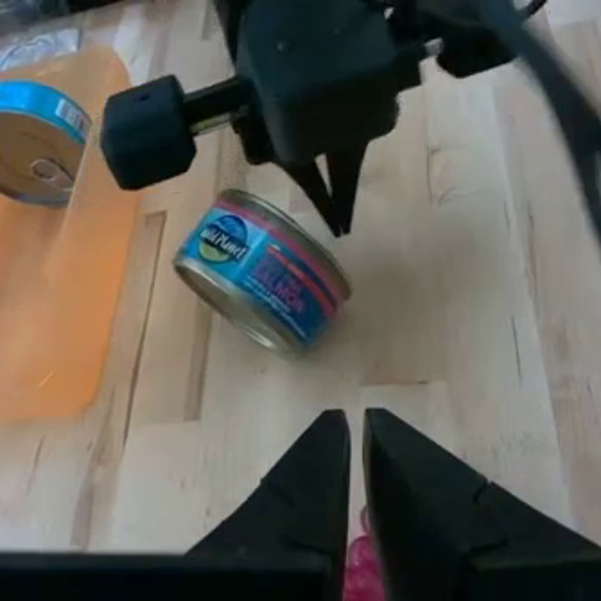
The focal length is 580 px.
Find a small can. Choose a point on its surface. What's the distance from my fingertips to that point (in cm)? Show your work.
Where the fingertips would meet: pixel (356, 430), depth ≈ 11.0 cm
Small can: pixel (255, 268), depth ≈ 25.7 cm
Forward = object depth - fingertip depth = 25.7 - 11.0 = 14.7 cm
Right of the fingertips ≈ -3.1 cm
Down from the fingertips ≈ -4.6 cm
Straight-line distance = sqrt(forward^2 + right^2 + down^2) = sqrt(14.7^2 + (-3.1)^2 + (-4.6)^2) = 15.7 cm
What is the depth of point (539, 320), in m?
0.290
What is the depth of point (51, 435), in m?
0.335
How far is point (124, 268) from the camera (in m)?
0.382
